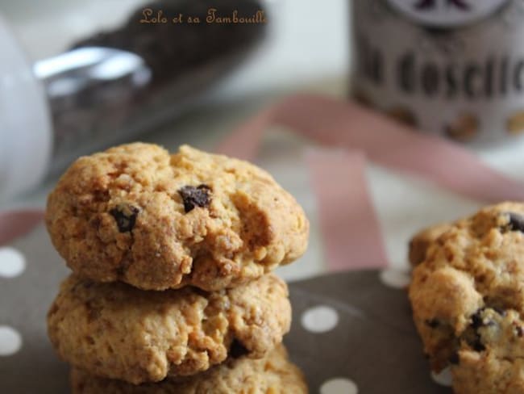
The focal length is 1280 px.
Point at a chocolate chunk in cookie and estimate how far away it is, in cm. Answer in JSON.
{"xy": [195, 197], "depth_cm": 28.8}
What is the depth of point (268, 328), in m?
0.29
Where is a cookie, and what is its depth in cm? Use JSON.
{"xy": [172, 218], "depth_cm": 28.2}
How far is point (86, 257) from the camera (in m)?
0.28
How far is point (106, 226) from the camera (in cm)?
28.2
